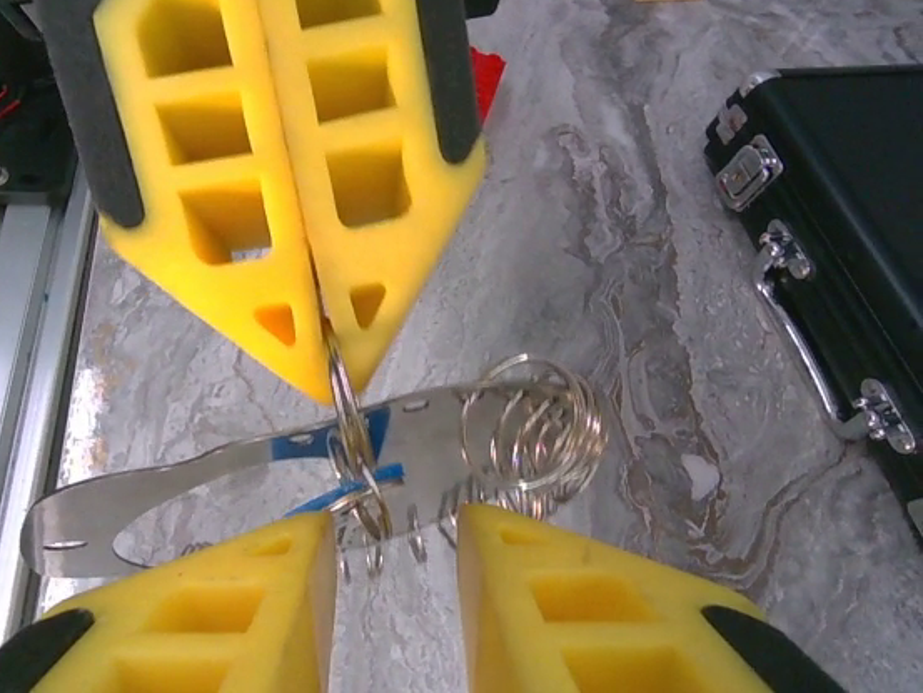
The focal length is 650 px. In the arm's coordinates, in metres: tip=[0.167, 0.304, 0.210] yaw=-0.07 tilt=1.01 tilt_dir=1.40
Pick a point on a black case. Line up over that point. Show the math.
Black case: at (813, 151)
Going straight down, the gripper lands at: (321, 644)
Offset right in the picture ≈ 0.242 m
Offset up in the picture ≈ 0.221 m
Picture right, in the arm's axes = (cos(yaw), sin(yaw)) = (cos(-0.07), sin(-0.07)) = (0.998, -0.070)
Picture up, in the arm's axes = (-sin(yaw), cos(yaw)) = (0.070, 0.998)
Move = offset right · picture right + offset up · picture up = 0.242 · (0.998, -0.070) + 0.221 · (0.070, 0.998) = (0.257, 0.204) m
New position = tip + move = (0.167, 0.304) + (0.257, 0.204) = (0.424, 0.508) m
Length of the move = √(0.257² + 0.204²) = 0.328 m
Lined up before the move (within 0.02 m)? 0.328 ≥ 0.02, so no
